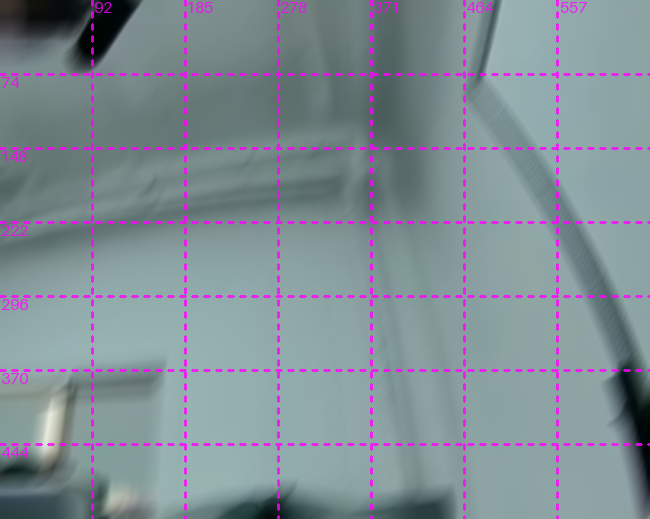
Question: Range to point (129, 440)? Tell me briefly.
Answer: Estimated at 1.53 m.

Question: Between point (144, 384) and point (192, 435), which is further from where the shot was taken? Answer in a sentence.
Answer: It would be point (144, 384).

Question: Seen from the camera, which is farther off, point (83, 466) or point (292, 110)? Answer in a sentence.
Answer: That would be point (292, 110).

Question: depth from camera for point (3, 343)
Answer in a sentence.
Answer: It's roughly 1.76 m from the lens.

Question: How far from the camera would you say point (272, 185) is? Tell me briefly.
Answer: Somewhere near 2.08 m.

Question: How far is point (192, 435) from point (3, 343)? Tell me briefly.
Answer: Around 1.50 m, point to point.

